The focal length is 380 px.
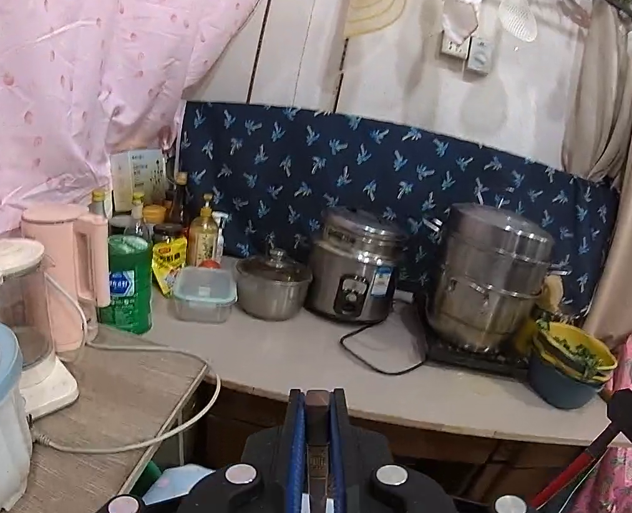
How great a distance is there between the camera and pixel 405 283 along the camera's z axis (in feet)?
3.953

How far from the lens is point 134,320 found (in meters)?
0.702

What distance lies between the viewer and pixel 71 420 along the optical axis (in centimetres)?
42.7

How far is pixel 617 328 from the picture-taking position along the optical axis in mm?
971

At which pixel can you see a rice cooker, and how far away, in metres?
(360, 276), 0.907 metres

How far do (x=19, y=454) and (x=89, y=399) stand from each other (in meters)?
0.222

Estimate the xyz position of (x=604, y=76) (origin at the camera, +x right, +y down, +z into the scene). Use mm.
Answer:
(952, -641, 911)

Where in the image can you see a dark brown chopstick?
(317, 475)

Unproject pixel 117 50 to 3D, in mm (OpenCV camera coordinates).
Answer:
(-467, -508, 734)

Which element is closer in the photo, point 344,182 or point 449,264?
point 449,264

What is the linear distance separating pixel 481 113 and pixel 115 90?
108.2cm

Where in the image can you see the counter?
(304, 357)

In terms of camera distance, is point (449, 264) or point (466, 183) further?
point (466, 183)

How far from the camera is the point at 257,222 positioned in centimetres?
123.4

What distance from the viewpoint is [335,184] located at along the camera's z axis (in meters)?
1.139

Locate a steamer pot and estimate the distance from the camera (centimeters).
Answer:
(494, 276), 77.9 centimeters

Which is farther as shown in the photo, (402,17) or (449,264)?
(402,17)

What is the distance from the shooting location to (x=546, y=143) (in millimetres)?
1123

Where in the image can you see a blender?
(17,307)

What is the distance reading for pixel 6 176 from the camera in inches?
19.72

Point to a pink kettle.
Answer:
(73,270)

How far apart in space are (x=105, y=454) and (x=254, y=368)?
13.81 inches

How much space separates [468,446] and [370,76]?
110.3 centimetres
